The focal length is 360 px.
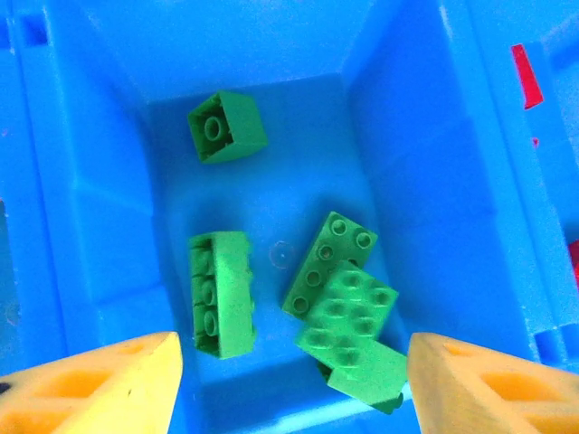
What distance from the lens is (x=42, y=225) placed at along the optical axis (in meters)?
0.105

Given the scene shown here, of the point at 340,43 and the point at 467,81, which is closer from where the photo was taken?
the point at 467,81

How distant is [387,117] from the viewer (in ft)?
0.607

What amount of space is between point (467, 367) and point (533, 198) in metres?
0.081

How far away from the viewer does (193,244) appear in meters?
0.193

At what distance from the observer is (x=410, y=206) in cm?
18.1

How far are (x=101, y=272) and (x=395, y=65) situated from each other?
5.95 inches

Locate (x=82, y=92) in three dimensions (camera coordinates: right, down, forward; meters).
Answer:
(-0.073, -0.044, 0.125)

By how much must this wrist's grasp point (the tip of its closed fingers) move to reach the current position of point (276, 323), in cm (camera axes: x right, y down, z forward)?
(-0.9, 3.5, 12.0)

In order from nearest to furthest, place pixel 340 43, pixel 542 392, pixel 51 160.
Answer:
1. pixel 542 392
2. pixel 51 160
3. pixel 340 43

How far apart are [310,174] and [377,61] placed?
76mm

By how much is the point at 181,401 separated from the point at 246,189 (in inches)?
4.74

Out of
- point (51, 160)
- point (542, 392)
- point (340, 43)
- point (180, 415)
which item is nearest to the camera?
point (542, 392)

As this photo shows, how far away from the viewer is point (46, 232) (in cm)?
10.5

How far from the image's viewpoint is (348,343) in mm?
177

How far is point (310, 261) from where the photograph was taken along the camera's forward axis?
201 mm

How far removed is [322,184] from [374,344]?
9.9 cm

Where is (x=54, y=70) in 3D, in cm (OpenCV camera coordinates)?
(-7.4, -4.6, 11.1)

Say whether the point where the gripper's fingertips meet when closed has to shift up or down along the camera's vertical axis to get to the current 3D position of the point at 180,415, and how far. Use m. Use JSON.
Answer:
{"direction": "down", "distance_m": 0.060}

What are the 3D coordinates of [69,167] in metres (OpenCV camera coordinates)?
(-0.067, -0.015, 0.108)

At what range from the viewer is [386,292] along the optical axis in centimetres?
18.0

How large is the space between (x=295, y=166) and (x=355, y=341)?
110 millimetres

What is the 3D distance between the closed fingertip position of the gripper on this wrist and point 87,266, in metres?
0.064

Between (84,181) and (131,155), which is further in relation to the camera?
(131,155)

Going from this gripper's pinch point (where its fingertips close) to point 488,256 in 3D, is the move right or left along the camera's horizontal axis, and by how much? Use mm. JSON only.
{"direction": "right", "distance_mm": 72}

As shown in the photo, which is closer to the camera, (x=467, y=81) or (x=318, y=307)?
(x=467, y=81)

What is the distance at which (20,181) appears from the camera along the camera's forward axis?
10.6 cm
